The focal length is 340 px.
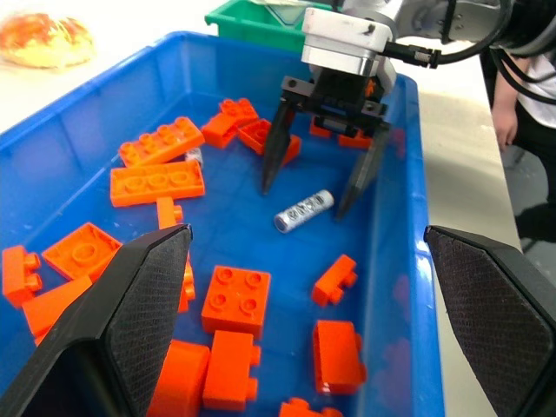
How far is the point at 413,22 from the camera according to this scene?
258 millimetres

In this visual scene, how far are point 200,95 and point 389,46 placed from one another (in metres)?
0.211

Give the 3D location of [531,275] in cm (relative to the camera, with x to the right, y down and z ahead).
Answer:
(5.1, 1.3, 6.7)

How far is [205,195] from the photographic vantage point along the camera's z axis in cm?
25.0

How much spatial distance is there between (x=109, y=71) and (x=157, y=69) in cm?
6.0

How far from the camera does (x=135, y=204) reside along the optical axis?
0.237 metres

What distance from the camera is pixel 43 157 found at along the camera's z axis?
0.205 m

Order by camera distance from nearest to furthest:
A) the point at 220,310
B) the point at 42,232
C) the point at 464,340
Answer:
the point at 464,340
the point at 220,310
the point at 42,232

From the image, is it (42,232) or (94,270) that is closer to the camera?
(94,270)

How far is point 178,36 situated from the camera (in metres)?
0.320

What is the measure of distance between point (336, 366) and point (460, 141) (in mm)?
297

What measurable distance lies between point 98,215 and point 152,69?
0.142m

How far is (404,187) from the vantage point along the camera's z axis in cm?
19.8

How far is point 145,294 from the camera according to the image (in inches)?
2.75

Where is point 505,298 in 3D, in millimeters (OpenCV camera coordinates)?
(45, 17, 67)

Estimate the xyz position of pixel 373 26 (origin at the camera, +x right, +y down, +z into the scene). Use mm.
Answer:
(51, -101, 183)

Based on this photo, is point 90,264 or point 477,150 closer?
point 90,264

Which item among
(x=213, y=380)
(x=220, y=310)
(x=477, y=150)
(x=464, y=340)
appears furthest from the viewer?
(x=477, y=150)

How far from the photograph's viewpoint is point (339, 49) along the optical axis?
0.637 ft

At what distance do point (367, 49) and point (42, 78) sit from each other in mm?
354

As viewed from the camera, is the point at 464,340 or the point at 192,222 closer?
the point at 464,340

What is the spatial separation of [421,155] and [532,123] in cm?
104.8

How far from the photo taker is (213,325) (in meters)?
0.173
